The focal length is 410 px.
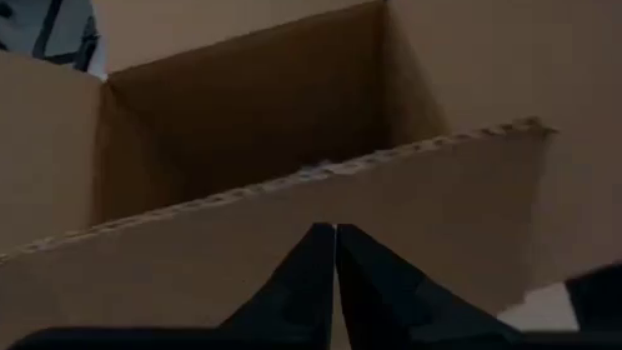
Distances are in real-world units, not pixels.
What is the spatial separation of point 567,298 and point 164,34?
0.514m

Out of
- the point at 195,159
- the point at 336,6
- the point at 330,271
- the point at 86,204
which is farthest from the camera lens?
the point at 195,159

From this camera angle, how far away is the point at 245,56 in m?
0.375

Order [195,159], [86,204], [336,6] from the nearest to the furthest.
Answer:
[86,204]
[336,6]
[195,159]

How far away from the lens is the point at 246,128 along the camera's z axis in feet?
1.510

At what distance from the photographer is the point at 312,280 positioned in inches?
2.85

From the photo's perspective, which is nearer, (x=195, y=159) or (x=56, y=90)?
(x=56, y=90)

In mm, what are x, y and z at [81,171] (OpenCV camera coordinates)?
(-174, -2, 299)

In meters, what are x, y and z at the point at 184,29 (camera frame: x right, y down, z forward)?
(-0.115, -0.131, 0.358)

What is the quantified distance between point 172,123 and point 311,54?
161 mm

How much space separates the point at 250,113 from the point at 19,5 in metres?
2.470

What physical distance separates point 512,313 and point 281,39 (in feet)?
1.296

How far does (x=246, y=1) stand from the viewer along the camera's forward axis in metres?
0.364

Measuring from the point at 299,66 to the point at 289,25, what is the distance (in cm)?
5.2

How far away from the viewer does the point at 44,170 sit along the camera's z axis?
28.0cm

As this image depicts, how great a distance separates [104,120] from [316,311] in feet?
1.095

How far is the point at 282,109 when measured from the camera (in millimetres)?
450

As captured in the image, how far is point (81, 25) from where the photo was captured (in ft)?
6.604

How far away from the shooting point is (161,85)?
1.228 ft

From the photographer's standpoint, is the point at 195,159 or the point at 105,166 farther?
the point at 195,159

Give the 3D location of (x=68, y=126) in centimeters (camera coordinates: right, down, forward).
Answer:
(-19.0, -3.8, 30.7)

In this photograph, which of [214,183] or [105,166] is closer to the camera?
[105,166]

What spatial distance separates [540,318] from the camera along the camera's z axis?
1.517 feet
